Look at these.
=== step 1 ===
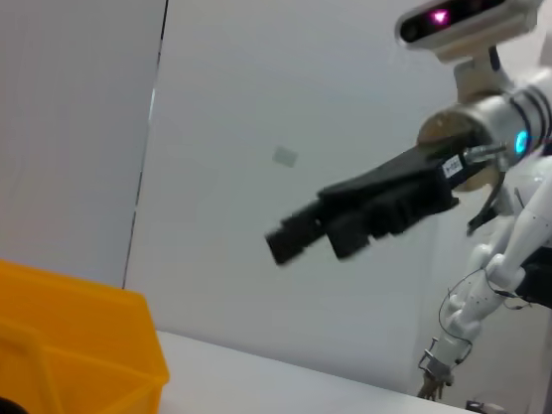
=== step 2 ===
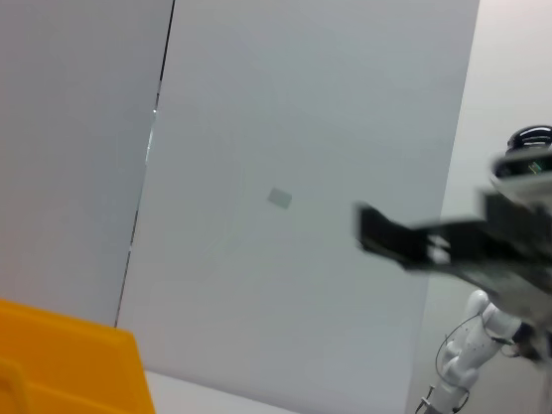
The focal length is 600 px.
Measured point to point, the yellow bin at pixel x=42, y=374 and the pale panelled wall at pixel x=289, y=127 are 17.4 inches apart.
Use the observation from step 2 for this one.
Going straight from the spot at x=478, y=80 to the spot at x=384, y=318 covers 70.4 inches.
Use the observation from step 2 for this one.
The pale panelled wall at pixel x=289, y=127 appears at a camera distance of 31.4 inches.
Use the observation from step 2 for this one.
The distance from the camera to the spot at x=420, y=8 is 30.3 inches.
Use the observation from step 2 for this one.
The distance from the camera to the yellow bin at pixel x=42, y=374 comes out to 19.4 inches.
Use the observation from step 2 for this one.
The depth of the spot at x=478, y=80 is 91.6 inches.
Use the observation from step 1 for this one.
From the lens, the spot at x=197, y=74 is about 31.7 inches away.
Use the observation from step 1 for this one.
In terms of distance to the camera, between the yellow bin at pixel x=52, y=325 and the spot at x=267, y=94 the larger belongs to the spot at x=267, y=94.
